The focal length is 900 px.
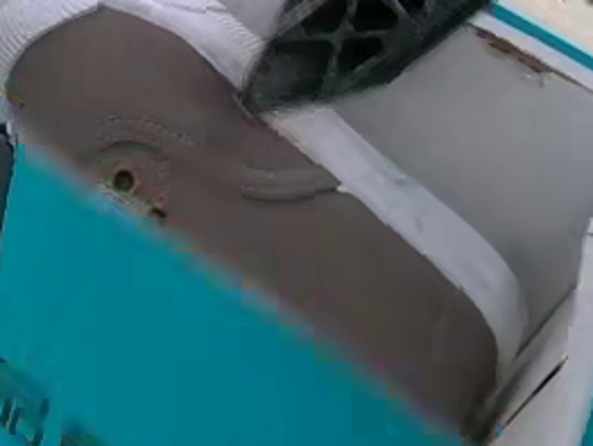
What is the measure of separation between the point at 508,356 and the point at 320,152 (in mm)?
63

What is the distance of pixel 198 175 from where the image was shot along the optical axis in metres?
0.207

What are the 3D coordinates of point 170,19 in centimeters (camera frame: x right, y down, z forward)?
(-3.1, -5.0, 21.2)

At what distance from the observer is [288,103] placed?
193mm

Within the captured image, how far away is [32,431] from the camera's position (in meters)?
0.161

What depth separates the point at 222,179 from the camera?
207 millimetres

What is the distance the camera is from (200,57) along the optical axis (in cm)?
21.1

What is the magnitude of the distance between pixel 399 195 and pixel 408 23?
53mm

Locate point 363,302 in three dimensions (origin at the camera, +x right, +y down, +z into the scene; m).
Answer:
(0.015, 0.017, 0.206)

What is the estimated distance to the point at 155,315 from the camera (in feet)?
0.426

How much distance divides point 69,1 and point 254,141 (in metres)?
0.059

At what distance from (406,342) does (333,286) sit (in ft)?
0.067

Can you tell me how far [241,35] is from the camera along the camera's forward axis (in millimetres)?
218

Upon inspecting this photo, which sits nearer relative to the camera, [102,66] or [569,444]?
[569,444]

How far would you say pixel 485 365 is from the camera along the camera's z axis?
20.8 cm

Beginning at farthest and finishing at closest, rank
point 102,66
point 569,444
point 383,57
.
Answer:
point 102,66
point 383,57
point 569,444

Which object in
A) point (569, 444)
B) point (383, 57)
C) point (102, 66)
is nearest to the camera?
point (569, 444)

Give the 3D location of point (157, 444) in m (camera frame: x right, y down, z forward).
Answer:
(-0.022, 0.035, 0.145)

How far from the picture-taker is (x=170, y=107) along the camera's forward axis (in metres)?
0.210

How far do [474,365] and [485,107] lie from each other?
66 millimetres

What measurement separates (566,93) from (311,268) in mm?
78

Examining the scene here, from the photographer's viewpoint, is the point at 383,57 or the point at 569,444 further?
the point at 383,57

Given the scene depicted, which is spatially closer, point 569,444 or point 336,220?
point 569,444
